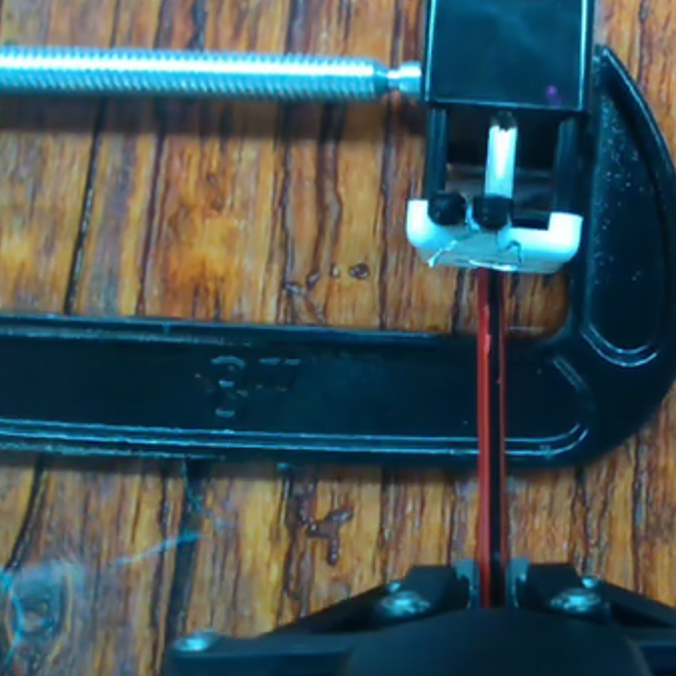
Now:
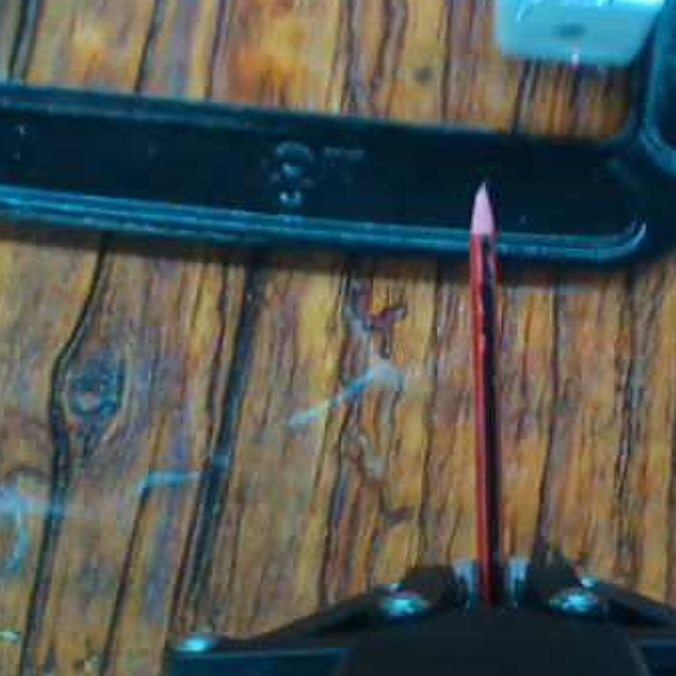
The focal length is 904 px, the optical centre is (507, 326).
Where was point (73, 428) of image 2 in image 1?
[16, 649]
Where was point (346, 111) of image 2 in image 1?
[282, 313]
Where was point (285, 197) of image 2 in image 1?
[222, 411]
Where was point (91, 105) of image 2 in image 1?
[19, 326]
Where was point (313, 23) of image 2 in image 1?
[246, 222]
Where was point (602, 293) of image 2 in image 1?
[553, 486]
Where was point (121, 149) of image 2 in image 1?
[51, 370]
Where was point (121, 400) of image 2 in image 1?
[64, 619]
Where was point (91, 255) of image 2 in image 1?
[27, 472]
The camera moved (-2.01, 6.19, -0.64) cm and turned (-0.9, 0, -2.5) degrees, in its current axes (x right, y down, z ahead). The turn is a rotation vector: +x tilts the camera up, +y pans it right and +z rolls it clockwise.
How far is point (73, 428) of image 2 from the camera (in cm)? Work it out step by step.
Same point in image 1: (16, 649)
Lens distortion: small
Corrected for the turn = (16, 649) rotated by (0.9, 0, 2.5) degrees = (5, 612)
Shift in y = 612 - 428 = 184 px
Pixels from centre = 612 - 326 = 286 px
Depth = (focal length * move down - pixels from centre * move ahead) / shift = (904 * 6.19 - 286 * (-0.64)) / 184 = (5595.76 - (-183.04)) / 184 = 5778.8 / 184 = 31.4 cm
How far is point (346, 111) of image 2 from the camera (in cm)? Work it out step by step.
Same point in image 1: (282, 313)
Lens distortion: small
Corrected for the turn = (282, 313) rotated by (0.9, 0, 2.5) degrees = (283, 289)
Shift in y = 289 - 111 = 178 px
Pixels from centre = 289 - 326 = -37 px
Depth = (focal length * move down - pixels from centre * move ahead) / shift = (904 * 6.19 - (-37) * (-0.64)) / 178 = (5595.76 - 23.68) / 178 = 5572.08 / 178 = 31.3 cm
